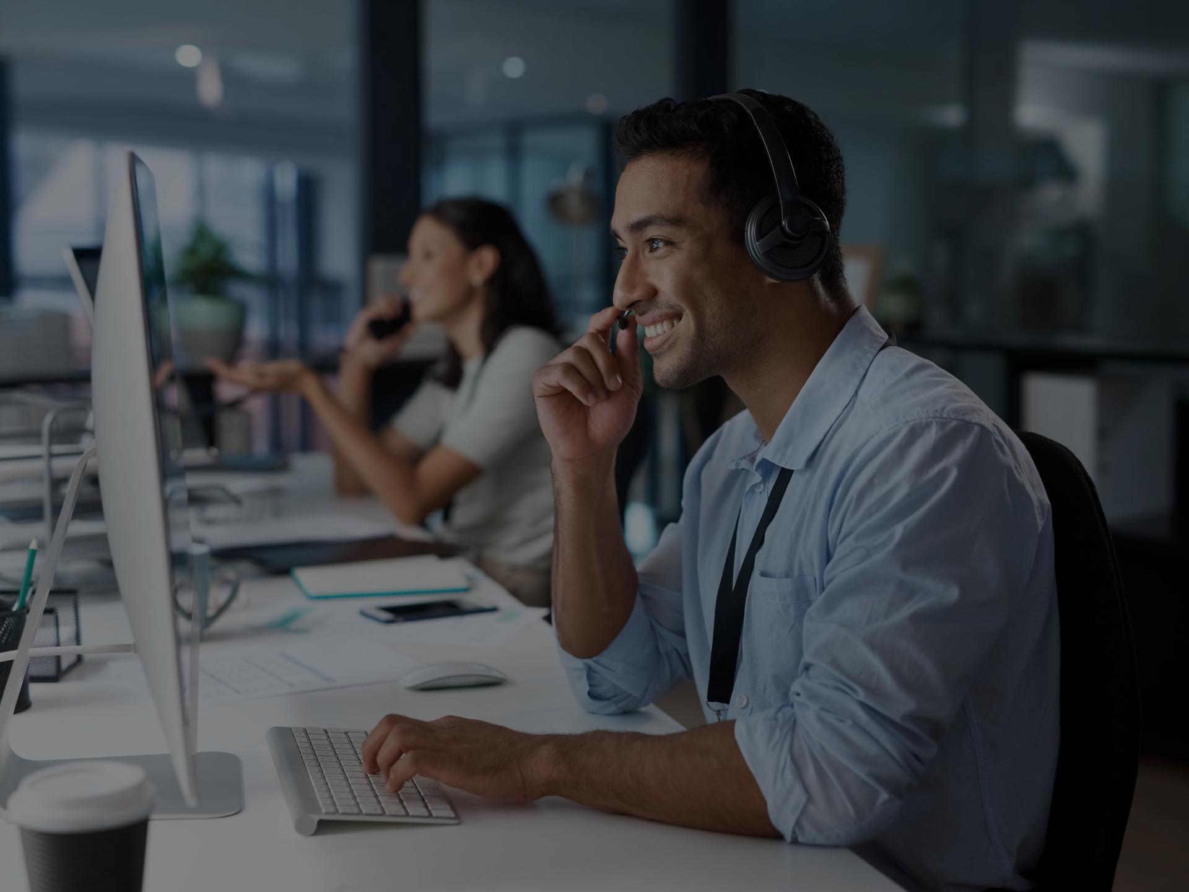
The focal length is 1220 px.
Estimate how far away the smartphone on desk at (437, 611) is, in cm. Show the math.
Endpoints: (369, 618), (494, 605)
Actual size ≈ 18.0 cm
Apparent size = √((494 - 369)² + (618 - 605)²) = 126 px
Depth = focal length × actual size / apparent size = 1220 × 18.0 / 126 = 174.3 cm
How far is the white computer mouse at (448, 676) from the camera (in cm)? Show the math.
Endpoints: (401, 682), (505, 675)
Actual size ≈ 11.8 cm
Apparent size = √((505 - 401)² + (682 - 675)²) = 104 px
Depth = focal length × actual size / apparent size = 1220 × 11.8 / 104 = 138.4 cm
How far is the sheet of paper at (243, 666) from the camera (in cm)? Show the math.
Endpoints: (116, 681), (390, 648)
Actual size ≈ 33.8 cm
Apparent size = √((390 - 116)² + (681 - 648)²) = 276 px
Depth = focal length × actual size / apparent size = 1220 × 33.8 / 276 = 149.4 cm
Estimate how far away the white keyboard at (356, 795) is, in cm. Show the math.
Endpoints: (267, 731), (459, 820)
Actual size ≈ 18.5 cm
Apparent size = √((459 - 267)² + (820 - 731)²) = 212 px
Depth = focal length × actual size / apparent size = 1220 × 18.5 / 212 = 106.5 cm
